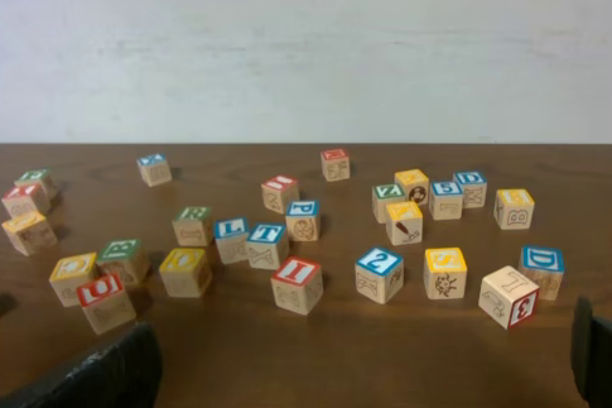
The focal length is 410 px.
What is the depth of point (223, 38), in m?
0.56
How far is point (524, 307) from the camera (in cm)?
30.1
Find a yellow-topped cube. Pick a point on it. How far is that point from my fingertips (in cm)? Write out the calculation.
Where the fingertips would meet: pixel (362, 361), depth ≈ 9.5 cm
Yellow-topped cube: pixel (444, 268), depth ≈ 32.2 cm
Ahead = object depth - fingertip depth = 32.2 - 9.5 = 22.7 cm
Right of the fingertips ≈ 6.4 cm
Down from the fingertips ≈ 1.0 cm
Distance = √(ahead² + right² + down²) = √(22.7² + 6.4² + 1.0²) = 23.6 cm
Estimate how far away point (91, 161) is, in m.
0.61
